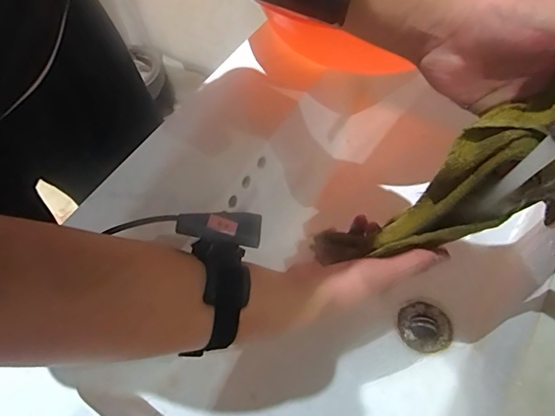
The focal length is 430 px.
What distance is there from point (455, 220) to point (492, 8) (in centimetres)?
16.8

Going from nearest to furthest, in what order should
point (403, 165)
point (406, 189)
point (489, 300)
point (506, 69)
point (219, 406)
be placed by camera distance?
point (506, 69) → point (219, 406) → point (489, 300) → point (406, 189) → point (403, 165)

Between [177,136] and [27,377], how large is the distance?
27.9 centimetres

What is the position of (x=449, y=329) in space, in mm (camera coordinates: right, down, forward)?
(208, 147, 516)

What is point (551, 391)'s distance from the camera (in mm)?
351

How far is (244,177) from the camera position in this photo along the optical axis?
495mm

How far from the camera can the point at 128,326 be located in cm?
28.3

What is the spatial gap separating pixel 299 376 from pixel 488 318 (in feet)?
0.777

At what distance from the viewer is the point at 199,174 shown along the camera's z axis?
1.572 feet

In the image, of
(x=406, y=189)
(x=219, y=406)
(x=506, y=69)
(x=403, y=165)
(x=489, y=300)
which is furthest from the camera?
(x=403, y=165)

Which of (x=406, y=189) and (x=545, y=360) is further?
(x=406, y=189)

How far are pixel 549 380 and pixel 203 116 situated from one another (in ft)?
1.436

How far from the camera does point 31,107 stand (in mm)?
463

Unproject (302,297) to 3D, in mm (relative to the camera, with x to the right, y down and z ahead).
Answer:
(21, 74, 359)

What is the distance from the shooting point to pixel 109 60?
22.00 inches

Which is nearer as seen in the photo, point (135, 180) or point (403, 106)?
point (135, 180)

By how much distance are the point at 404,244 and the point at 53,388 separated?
0.330 m

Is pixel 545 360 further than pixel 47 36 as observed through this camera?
No

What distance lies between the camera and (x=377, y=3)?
304mm

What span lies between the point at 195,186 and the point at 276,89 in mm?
174

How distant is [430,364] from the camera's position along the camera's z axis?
0.496 m

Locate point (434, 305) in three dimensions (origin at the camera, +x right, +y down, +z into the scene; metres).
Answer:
(0.195, 0.121, 0.532)

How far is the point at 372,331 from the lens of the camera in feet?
1.705
